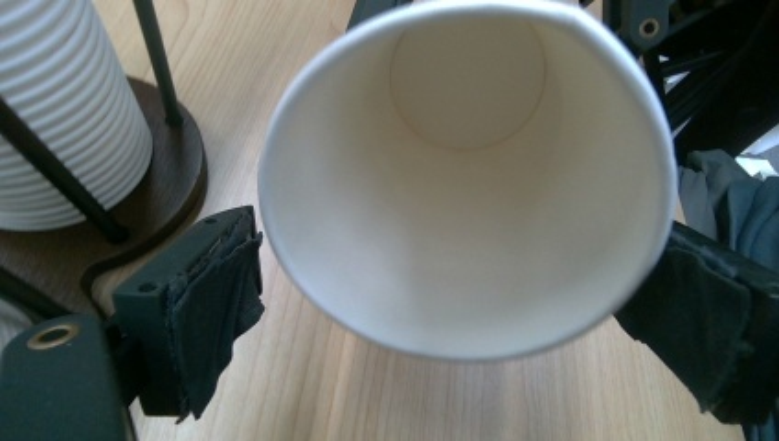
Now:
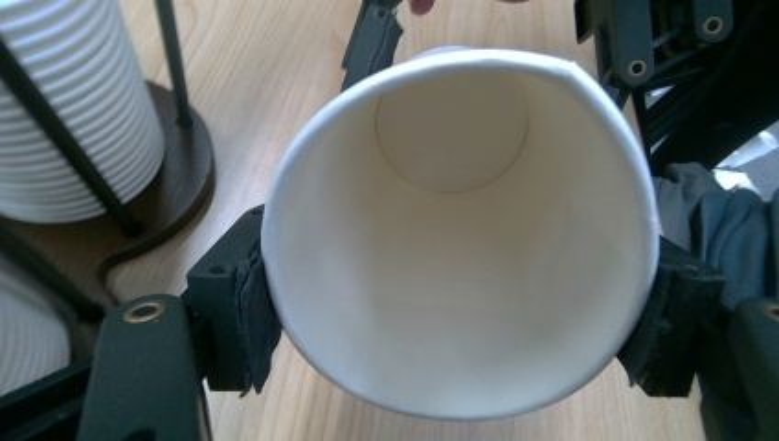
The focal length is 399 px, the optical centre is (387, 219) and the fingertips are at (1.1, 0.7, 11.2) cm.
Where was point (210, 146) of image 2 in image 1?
[201, 145]
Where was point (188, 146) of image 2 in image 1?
[178, 146]
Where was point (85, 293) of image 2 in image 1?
[65, 305]
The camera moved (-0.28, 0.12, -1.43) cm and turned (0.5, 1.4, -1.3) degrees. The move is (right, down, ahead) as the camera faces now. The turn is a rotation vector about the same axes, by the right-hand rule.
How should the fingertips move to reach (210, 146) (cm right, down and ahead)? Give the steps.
Match in image 1: (201, 145)
Lens distortion: small
Without the rotation = (201, 145) rotated by (-0.5, -1.4, 1.3) degrees = (191, 143)
Shift in x = 191 − 210 = -19 px
Pixels from centre = 191 − 387 = -196 px
Depth = (focal length × move right − pixels from centre × move ahead) ÷ shift = (399 × (-0.28) − (-196) × (-1.43)) ÷ (-19) = (-111.72 − 280.28) ÷ (-19) = -392 ÷ (-19) = 20.6 cm
Right of the camera = (x − centre x) × depth ÷ focal length = (210 − 387) × 20.6 ÷ 399 = -9.1 cm
Down from the camera = (y − centre y) × depth ÷ focal length = (146 − 219) × 20.6 ÷ 399 = -3.8 cm
Offset = (right, down, depth) − fingertips = (-9.1, -3.8, 20.6) − (1.1, 0.7, 11.2) = (-10.2, -4.5, 9.4) cm
Would closing now pinch that exact spot? no
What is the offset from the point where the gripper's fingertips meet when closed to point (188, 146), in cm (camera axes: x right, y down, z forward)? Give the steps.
Match in image 1: (178, 146)
Lens distortion: small
Without the rotation = (178, 146) rotated by (-0.5, -1.4, 1.3) degrees = (167, 144)
Shift in x = 167 − 188 = -21 px
Pixels from centre = 167 − 387 = -220 px
Depth = (focal length × move right − pixels from centre × move ahead) ÷ shift = (399 × (-0.28) − (-220) × (-1.43)) ÷ (-21) = (-111.72 − 314.6) ÷ (-21) = -426.32 ÷ (-21) = 20.3 cm
Right of the camera = (x − centre x) × depth ÷ focal length = (188 − 387) × 20.3 ÷ 399 = -10.1 cm
Down from the camera = (y − centre y) × depth ÷ focal length = (146 − 219) × 20.3 ÷ 399 = -3.7 cm
Offset = (right, down, depth) − fingertips = (-10.1, -3.7, 20.3) − (1.1, 0.7, 11.2) = (-11.2, -4.4, 9.1) cm
Would closing now pinch that exact spot? no
